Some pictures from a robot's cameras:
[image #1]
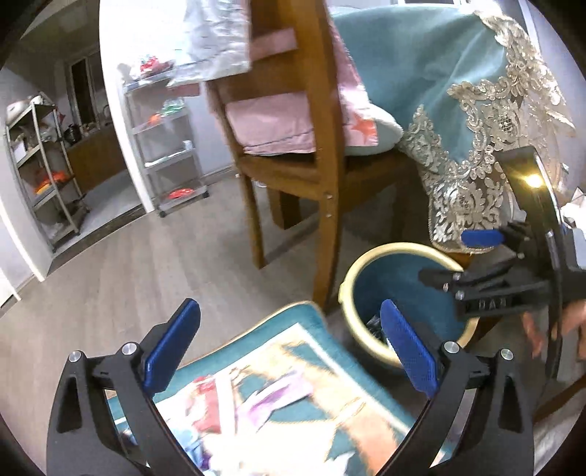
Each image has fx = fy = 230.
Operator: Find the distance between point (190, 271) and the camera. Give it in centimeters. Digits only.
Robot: 83.5
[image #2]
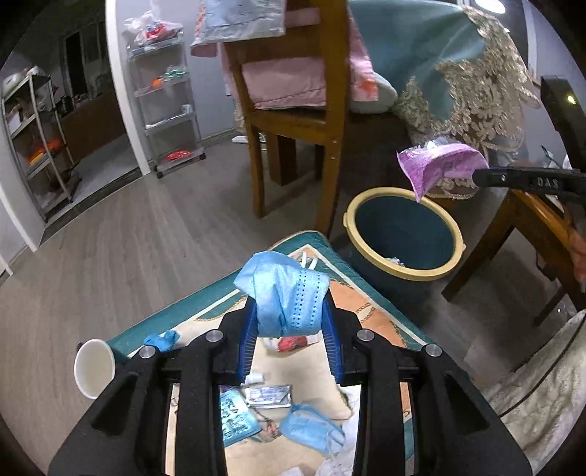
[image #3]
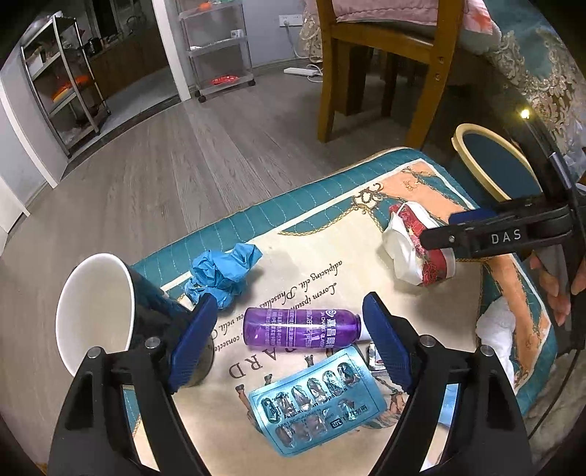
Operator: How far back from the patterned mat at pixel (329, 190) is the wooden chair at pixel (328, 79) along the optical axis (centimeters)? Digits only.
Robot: 27.3
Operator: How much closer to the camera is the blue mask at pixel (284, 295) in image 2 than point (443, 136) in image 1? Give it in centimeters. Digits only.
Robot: 18.4
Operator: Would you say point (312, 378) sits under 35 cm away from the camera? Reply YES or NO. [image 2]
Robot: YES.
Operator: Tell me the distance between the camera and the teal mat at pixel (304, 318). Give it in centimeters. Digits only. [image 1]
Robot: 36.5
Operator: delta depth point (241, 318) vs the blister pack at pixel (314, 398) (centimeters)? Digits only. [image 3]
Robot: 5.0
